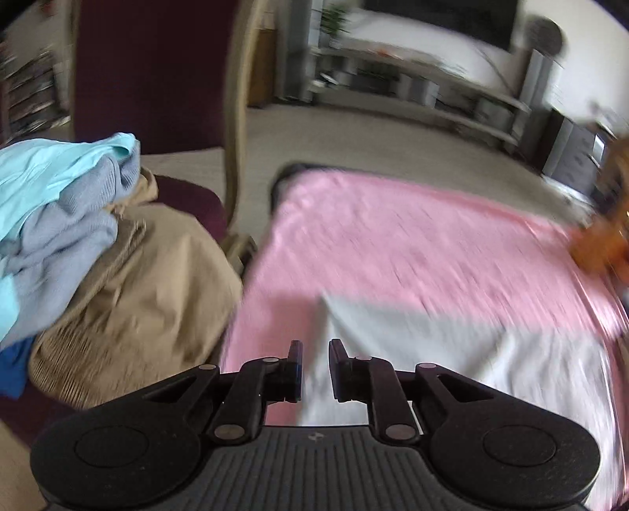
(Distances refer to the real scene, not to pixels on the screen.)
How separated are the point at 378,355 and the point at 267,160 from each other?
1249mm

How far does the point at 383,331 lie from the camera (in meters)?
0.283

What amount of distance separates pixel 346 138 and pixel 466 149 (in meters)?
0.928

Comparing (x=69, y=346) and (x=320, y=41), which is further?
(x=320, y=41)

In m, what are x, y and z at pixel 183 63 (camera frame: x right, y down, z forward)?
(-0.178, -0.288, 0.282)

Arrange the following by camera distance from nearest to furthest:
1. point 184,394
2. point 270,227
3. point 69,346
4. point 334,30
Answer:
point 184,394, point 69,346, point 270,227, point 334,30

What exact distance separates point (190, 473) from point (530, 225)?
63.6 centimetres

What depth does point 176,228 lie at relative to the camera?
255 millimetres

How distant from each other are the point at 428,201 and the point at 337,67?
1.916 metres

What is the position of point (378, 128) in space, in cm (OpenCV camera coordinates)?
(41.4, -100.7, 175.6)

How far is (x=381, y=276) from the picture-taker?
0.340m

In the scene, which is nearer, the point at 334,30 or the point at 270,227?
the point at 270,227

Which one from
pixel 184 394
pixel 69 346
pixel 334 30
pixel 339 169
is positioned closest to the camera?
pixel 184 394

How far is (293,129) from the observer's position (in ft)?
5.265

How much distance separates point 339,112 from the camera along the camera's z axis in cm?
192.2

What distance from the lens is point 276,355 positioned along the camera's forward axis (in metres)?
0.261

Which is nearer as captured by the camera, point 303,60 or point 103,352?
point 103,352

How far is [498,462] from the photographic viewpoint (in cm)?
4.4

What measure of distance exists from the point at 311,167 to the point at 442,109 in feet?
6.188

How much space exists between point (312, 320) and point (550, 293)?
37.6 cm

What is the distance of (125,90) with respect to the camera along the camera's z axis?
30.0 cm

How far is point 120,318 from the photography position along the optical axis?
0.194 metres

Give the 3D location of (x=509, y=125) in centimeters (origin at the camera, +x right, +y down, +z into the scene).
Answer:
(149.5, -119.0, 167.8)
